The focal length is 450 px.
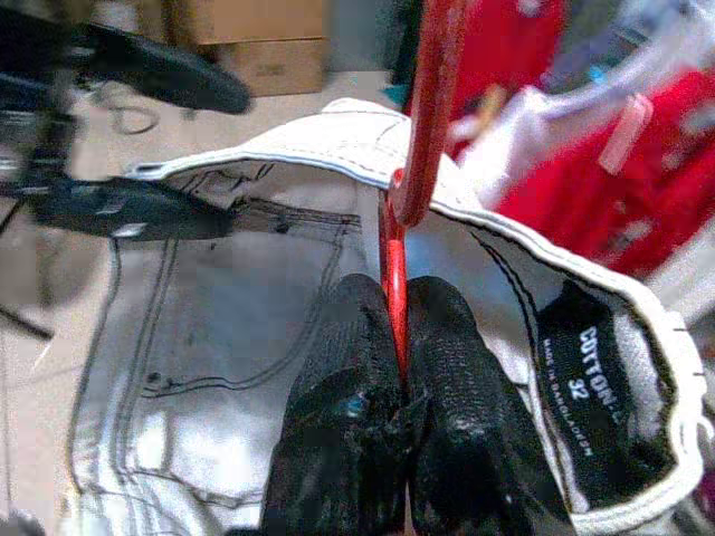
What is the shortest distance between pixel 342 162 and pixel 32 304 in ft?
3.388

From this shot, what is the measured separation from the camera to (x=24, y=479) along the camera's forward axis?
30.34 inches

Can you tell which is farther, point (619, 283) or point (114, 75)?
point (114, 75)

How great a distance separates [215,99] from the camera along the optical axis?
0.193m

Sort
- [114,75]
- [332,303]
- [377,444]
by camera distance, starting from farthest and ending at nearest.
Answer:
1. [114,75]
2. [332,303]
3. [377,444]

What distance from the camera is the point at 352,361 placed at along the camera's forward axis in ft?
0.212

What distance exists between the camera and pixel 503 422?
57mm

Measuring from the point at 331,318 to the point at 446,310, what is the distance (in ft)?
0.064

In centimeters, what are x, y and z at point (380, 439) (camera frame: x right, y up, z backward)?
(0.3, -2.3, -5.8)

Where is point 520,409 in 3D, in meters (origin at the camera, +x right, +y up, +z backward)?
(0.022, -0.020, -0.061)

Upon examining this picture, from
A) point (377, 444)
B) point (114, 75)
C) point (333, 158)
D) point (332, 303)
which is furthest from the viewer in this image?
point (114, 75)

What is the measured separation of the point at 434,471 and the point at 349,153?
8.0cm

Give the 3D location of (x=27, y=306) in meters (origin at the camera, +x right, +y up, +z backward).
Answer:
(-0.659, -0.084, -0.900)

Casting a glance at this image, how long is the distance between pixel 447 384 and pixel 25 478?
3.218ft

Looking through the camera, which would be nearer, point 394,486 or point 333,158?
point 394,486

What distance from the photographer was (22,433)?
2.643 feet

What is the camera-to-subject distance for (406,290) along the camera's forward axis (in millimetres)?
83

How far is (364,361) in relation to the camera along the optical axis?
2.50 inches

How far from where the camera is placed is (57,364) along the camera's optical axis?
0.862m

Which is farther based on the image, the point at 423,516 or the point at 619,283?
the point at 619,283

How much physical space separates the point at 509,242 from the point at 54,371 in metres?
0.992

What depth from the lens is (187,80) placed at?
0.192 m

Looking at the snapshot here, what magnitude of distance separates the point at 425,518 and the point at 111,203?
0.418ft
